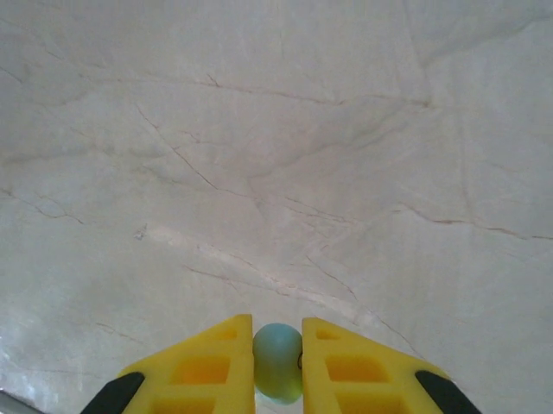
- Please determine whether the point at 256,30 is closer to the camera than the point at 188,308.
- Yep
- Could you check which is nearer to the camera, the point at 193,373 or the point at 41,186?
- The point at 193,373
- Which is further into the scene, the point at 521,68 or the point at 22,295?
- The point at 22,295
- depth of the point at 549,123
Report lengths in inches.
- 5.5 inches
